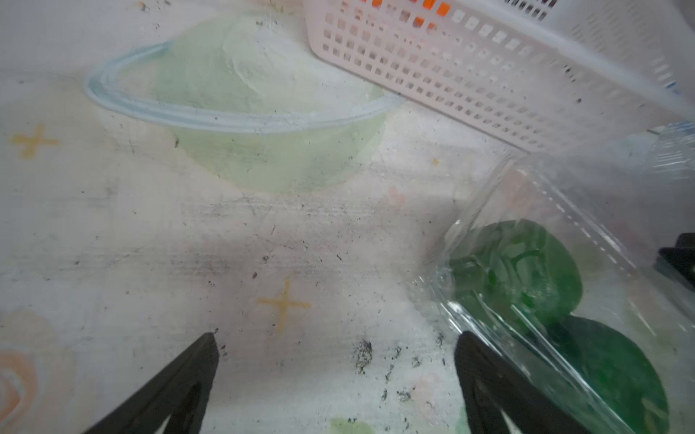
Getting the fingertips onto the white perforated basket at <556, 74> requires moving 15.3 cm right, 9.0 cm up and 13.1 cm forward.
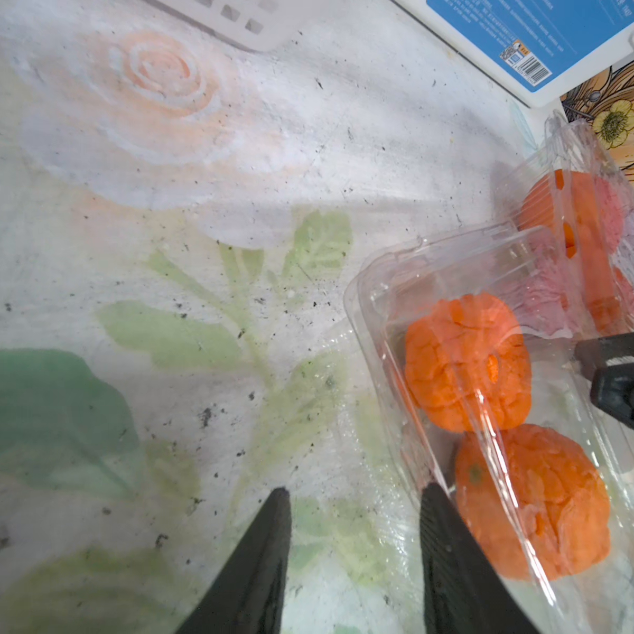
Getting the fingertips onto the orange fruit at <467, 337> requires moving 4.8 cm right, 0.5 cm up and 7.3 cm forward.
